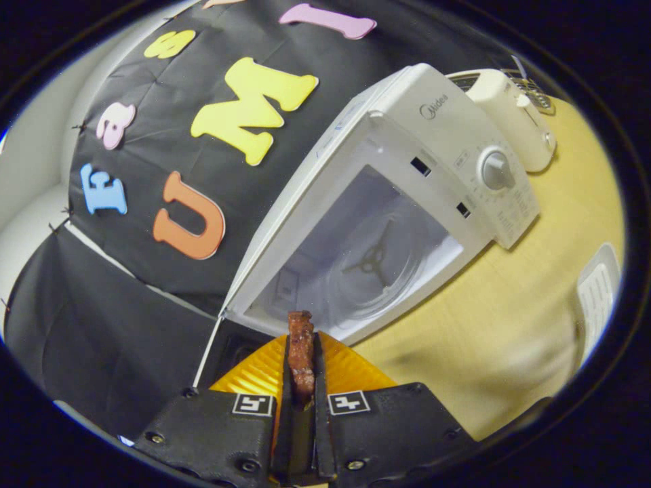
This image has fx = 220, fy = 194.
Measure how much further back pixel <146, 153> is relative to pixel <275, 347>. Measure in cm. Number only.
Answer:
41
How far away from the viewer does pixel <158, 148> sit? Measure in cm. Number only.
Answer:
52
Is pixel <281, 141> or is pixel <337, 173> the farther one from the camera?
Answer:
pixel <281, 141>
